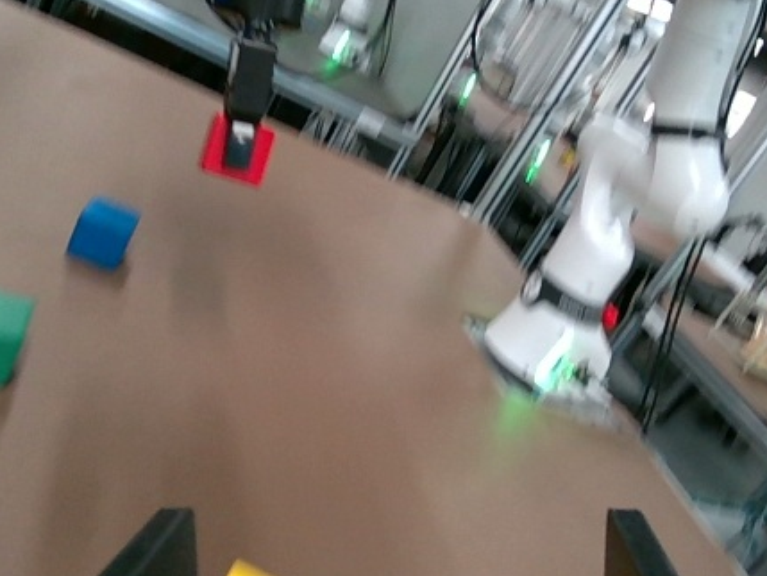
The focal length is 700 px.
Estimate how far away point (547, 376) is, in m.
1.018
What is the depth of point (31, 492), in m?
0.458
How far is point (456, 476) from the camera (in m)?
0.734
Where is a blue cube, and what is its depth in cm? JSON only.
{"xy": [106, 226], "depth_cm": 69.6}
